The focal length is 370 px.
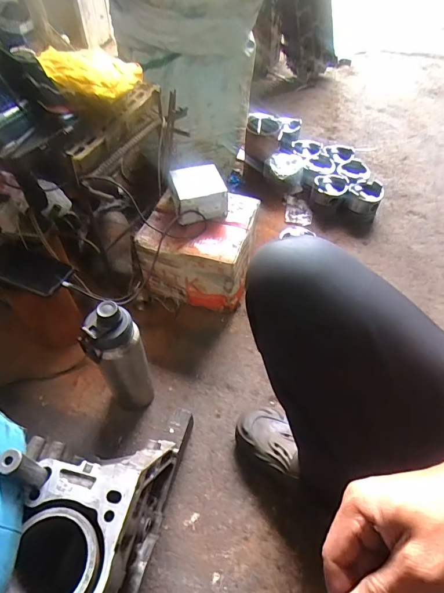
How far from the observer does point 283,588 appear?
54.9 centimetres

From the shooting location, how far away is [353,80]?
5.142ft

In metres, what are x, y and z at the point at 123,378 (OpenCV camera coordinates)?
(-0.164, 0.136, 0.617)

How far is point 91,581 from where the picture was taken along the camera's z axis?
33.5cm

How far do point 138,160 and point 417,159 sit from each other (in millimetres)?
931

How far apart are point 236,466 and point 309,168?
843 mm

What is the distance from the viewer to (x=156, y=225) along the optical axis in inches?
32.07

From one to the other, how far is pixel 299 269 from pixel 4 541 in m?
0.36

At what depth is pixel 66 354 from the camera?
2.503ft

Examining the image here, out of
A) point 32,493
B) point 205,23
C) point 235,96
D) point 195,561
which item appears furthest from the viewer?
point 235,96

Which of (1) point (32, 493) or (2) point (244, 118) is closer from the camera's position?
(1) point (32, 493)

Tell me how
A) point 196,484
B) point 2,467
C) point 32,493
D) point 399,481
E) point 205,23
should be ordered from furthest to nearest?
point 205,23 → point 196,484 → point 32,493 → point 2,467 → point 399,481

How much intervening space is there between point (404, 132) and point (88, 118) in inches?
45.39

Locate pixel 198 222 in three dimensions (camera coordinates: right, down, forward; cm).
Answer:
(-5.0, -15.9, 79.2)

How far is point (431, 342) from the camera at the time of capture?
351mm

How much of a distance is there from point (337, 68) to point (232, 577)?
1912 mm

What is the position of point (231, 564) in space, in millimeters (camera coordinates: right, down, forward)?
(15, 412, 567)

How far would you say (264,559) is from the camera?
572mm

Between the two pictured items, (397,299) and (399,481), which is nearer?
(399,481)

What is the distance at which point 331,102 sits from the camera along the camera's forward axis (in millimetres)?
1528

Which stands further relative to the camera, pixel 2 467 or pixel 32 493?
pixel 32 493

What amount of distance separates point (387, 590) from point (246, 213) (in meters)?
0.71

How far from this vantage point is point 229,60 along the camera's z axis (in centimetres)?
97.0
